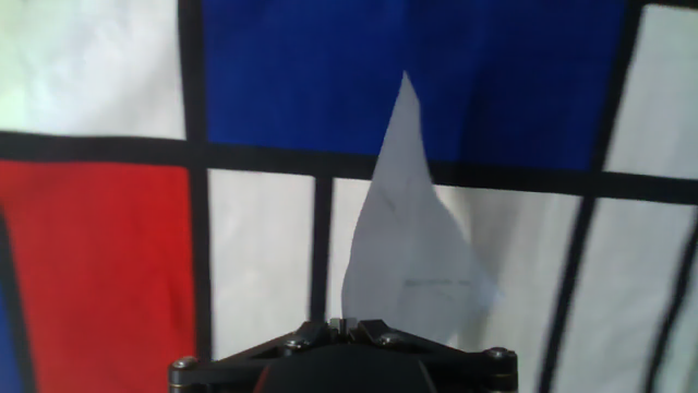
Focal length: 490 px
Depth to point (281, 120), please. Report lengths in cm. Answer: 44.8 cm.
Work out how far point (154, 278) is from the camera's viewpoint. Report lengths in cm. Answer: 49.4 cm.
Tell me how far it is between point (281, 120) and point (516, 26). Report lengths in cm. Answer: 22.3 cm.
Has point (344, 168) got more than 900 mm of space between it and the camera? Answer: No.
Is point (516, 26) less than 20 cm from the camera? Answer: No.
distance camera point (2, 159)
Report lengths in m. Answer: 0.444 m.
